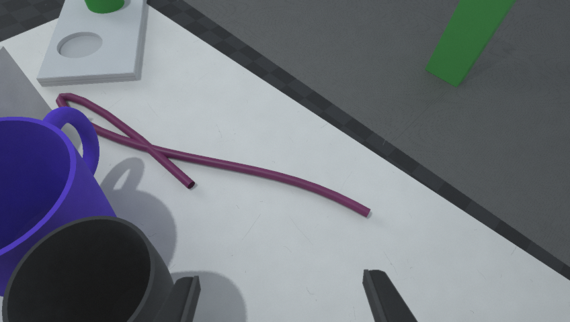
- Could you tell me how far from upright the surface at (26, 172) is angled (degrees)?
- approx. 5°
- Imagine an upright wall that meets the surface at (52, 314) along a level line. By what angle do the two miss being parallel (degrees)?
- approx. 2°
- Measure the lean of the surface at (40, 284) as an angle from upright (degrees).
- approx. 1°
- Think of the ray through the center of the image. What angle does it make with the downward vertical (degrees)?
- approx. 35°
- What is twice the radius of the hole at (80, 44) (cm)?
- approx. 4 cm
